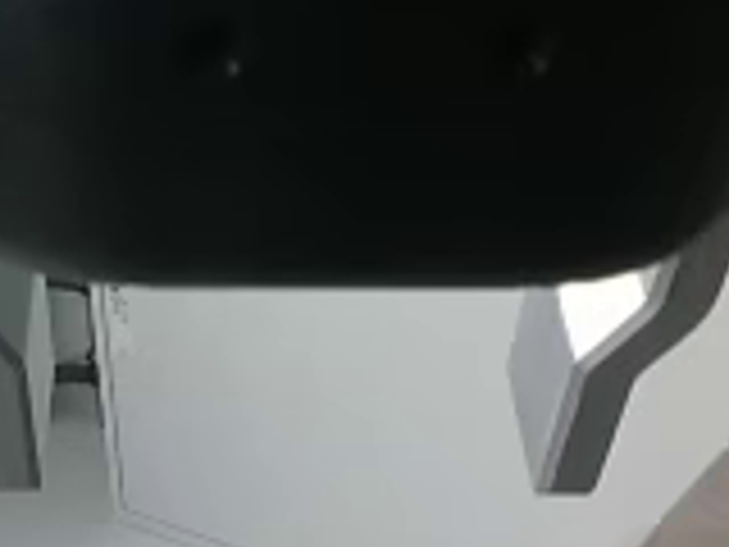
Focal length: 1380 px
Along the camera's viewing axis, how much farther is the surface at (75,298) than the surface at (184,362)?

1.2 ft behind.

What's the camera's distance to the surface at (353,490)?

Close to 5.7 ft.

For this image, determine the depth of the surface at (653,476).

4.9 ft or so.

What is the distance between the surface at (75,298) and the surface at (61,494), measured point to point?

Roughly 1.1 ft.

